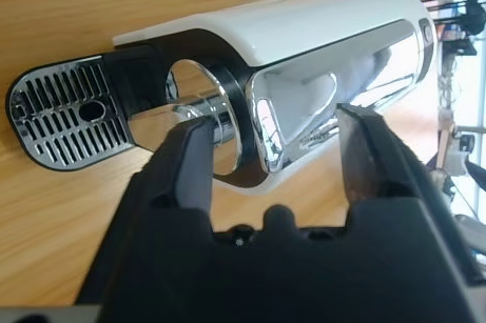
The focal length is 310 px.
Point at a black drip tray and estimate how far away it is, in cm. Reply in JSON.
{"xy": [65, 114], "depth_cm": 24.0}
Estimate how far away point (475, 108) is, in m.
2.280
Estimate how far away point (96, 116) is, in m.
0.256
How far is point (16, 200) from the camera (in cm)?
24.6
